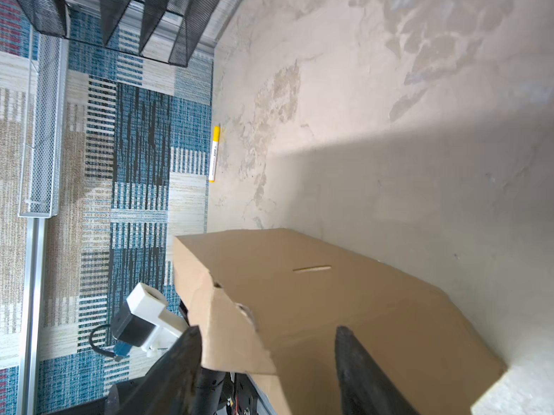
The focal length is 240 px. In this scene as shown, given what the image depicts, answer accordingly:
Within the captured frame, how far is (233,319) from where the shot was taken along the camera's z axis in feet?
0.424

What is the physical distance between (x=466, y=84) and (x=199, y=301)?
237mm

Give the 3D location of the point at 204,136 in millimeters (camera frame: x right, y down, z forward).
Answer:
(-237, -215, 758)

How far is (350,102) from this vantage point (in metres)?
0.259

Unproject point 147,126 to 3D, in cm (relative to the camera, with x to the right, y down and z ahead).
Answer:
(-37.7, -22.0, 67.3)

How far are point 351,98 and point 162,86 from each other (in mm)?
641

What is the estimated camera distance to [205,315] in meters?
0.151

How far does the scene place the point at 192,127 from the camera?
739 mm

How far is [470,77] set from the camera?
171 millimetres

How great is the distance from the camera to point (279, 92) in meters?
0.382

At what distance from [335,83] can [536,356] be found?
265 mm

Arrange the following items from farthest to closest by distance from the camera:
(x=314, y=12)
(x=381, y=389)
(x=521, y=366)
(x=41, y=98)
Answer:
(x=41, y=98)
(x=314, y=12)
(x=521, y=366)
(x=381, y=389)

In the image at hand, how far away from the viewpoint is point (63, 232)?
0.585m

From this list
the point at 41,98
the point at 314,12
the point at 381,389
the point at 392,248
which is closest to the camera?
the point at 381,389

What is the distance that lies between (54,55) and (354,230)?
75.8cm

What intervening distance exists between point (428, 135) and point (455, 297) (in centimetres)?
11.4

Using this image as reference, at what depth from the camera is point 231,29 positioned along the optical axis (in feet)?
1.895

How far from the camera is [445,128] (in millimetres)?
183

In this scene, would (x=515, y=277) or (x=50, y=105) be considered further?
(x=50, y=105)

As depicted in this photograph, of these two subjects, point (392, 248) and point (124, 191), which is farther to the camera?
point (124, 191)

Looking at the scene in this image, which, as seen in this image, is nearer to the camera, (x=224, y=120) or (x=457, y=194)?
(x=457, y=194)

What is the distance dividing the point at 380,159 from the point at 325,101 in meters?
0.108

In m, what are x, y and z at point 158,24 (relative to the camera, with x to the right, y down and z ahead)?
(-0.322, -0.462, 0.627)
